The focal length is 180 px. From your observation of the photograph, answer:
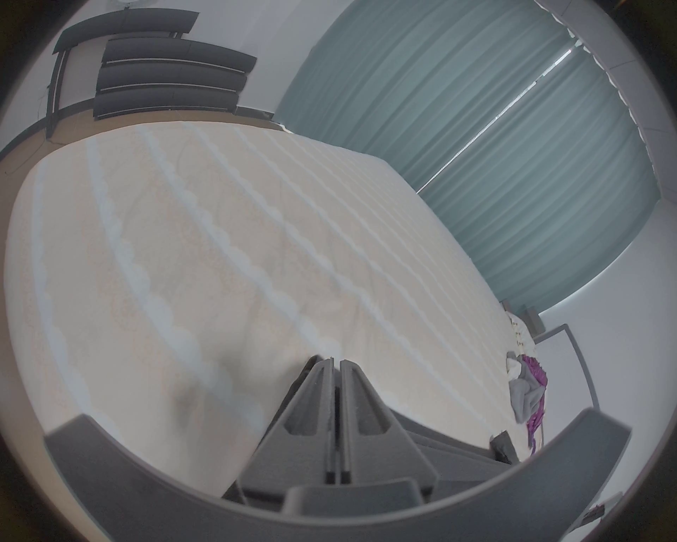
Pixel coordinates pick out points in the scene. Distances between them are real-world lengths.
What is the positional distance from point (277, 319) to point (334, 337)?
55 millimetres

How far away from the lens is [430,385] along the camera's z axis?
19.7cm

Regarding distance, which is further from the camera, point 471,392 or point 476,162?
point 476,162

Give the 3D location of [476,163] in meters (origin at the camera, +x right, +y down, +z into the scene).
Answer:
(1.044, -0.810, 1.047)

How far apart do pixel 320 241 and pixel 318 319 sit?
0.10m

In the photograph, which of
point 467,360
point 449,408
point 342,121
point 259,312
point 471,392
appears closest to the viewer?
point 259,312

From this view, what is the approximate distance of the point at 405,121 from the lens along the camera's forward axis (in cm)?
115.6

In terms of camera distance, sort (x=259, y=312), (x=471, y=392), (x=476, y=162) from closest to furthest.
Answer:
(x=259, y=312), (x=471, y=392), (x=476, y=162)

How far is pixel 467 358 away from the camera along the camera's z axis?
0.30 meters

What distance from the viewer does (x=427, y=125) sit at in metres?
1.09

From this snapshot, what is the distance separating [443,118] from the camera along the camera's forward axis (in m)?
1.01

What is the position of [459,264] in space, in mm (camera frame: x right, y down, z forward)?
(537, -29, 715)

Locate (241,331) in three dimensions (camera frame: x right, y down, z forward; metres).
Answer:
(-0.068, 0.043, 0.117)

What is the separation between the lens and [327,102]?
1.34 metres

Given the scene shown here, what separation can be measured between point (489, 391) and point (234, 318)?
0.51 meters

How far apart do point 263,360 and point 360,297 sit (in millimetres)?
129

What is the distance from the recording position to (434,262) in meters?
0.47

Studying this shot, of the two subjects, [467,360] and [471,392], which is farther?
[467,360]

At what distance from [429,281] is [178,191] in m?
0.44

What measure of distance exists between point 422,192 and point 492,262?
2.866ft

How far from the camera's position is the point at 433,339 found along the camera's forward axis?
0.849 ft

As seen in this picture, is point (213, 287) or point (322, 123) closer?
point (213, 287)

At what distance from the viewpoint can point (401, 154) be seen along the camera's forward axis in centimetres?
129.4
